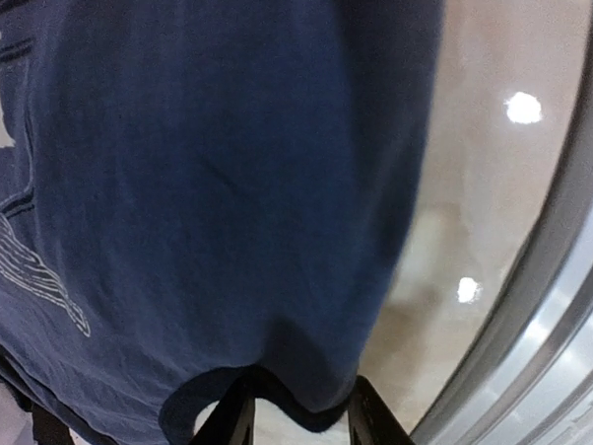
Please estimate how far the spot at pixel (136, 397) lies from the spot at pixel (157, 328). In millimetres, please.
roughly 62 millimeters
What depth would a depth sensor at the camera report for the spot at pixel (395, 317)? In millimetres, please.
It's about 77 millimeters away.
How far is the spot at pixel (55, 287) from me, looking through this camera? In millimetres, please.
100 millimeters.
I wonder if the spot at pixel (61, 304) is further away from the camera than the spot at pixel (34, 351).
Nope.
Need depth of the spot at pixel (157, 328) from the camera. In millimetres, please.
I'd say 94 millimeters.
Give me the depth of the spot at pixel (136, 397). In millimetres, please.
Around 124 millimeters.
Checking: how far is the spot at pixel (76, 314) from my camera right now? In millimetres, please.
I'd estimate 102 millimeters.
